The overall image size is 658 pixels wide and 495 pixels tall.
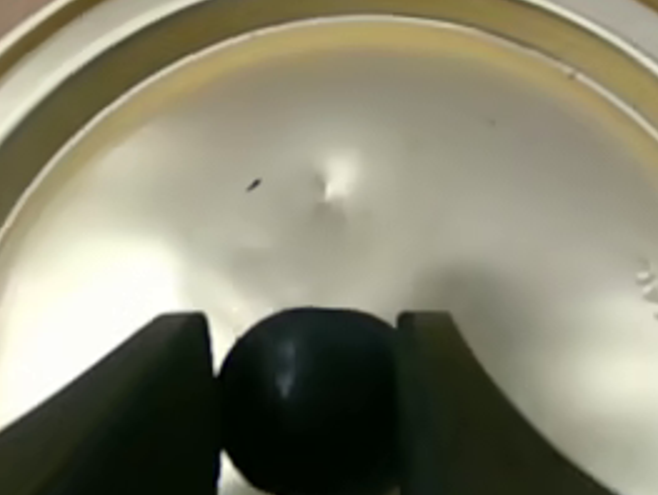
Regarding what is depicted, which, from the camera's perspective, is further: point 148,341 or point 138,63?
point 138,63

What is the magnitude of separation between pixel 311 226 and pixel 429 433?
71 mm

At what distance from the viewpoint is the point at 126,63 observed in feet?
0.539

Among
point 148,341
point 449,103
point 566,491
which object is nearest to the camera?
point 566,491

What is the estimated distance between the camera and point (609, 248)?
14.8cm

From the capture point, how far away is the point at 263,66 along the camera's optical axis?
16.4 cm

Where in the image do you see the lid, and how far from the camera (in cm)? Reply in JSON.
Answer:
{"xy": [444, 158], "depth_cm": 15.5}

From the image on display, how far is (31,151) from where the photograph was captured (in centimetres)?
16.5

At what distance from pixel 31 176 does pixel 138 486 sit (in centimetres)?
8.1

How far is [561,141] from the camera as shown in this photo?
15.2 cm

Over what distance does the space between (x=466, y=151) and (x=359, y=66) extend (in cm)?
2.3

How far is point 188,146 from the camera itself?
0.164 meters

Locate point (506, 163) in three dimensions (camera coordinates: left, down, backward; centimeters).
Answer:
(-2.8, -1.3, -15.3)

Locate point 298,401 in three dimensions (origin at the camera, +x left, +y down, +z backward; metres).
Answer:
(0.003, 0.018, -0.118)

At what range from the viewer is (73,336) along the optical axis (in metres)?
0.161

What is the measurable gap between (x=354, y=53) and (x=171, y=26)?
0.102 feet

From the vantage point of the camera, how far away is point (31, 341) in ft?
0.536

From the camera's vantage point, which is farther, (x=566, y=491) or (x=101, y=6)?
(x=101, y=6)
